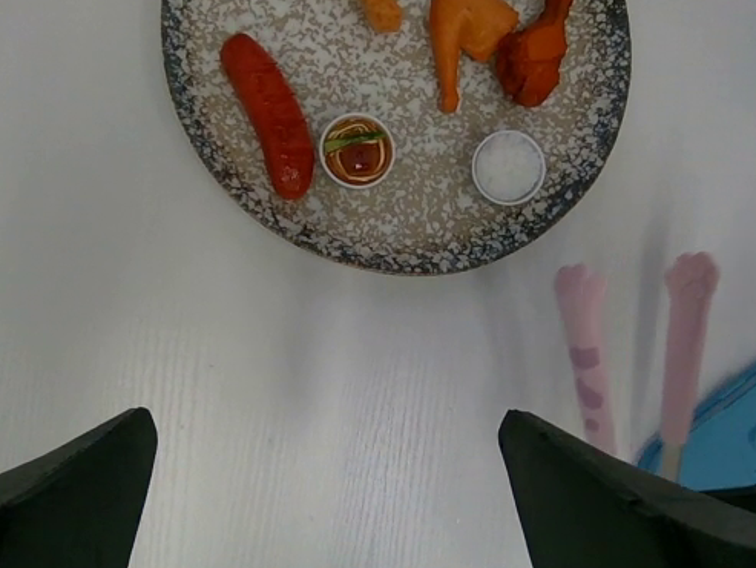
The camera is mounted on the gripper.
### Not the length, the width: how wide is the food @ column 261, row 85? Reply in plain English.
Width-wise, the food @ column 261, row 85 comes in at 0.028 m.

### I'd like the real length of the food @ column 261, row 85, please. Reply in plain English.
The true length of the food @ column 261, row 85, not its pixel size, is 0.093 m.

### What's the distance from my viewpoint to the speckled grey plate @ column 424, row 221? Reply in plain English.
The speckled grey plate @ column 424, row 221 is at a depth of 0.358 m.

### what's the real distance the speckled grey plate @ column 424, row 221 to the food @ column 261, row 85
Reply in plain English.
The food @ column 261, row 85 lies at a distance from the speckled grey plate @ column 424, row 221 of about 0.120 m.

